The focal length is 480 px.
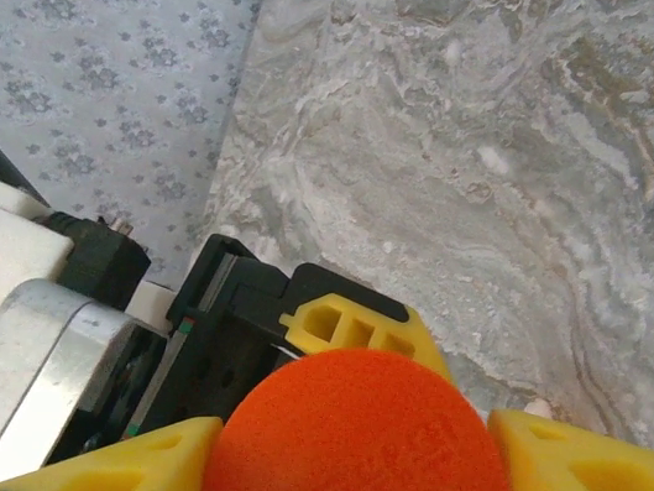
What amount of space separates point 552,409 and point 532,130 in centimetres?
18.8

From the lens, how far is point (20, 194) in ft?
0.364

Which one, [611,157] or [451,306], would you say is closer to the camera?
[611,157]

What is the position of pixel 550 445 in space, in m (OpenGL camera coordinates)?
(0.035, -0.031, -0.073)

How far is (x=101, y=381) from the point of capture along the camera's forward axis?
9.7 centimetres

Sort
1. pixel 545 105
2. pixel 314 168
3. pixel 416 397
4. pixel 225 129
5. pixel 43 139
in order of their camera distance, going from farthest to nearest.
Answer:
pixel 225 129 → pixel 43 139 → pixel 314 168 → pixel 545 105 → pixel 416 397

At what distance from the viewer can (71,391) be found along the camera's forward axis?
90mm

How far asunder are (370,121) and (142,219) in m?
0.403

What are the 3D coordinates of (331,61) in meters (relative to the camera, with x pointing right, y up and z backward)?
(0.006, 0.200, -0.528)

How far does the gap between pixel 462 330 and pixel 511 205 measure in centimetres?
9.6

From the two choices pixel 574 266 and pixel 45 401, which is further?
pixel 574 266

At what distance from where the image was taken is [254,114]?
63.6 cm

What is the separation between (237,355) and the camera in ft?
0.546

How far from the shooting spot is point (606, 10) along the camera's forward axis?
30.8 cm

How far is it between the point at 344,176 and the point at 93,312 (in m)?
0.394

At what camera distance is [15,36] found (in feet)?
1.896

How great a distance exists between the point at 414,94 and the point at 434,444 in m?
0.393

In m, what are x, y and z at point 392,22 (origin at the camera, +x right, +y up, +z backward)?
(0.064, 0.215, -0.466)

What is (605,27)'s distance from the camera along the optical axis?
12.08 inches

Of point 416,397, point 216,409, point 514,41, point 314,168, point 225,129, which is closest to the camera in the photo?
point 416,397

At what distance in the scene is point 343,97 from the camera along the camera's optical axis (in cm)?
50.2

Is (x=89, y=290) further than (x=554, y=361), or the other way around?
(x=554, y=361)
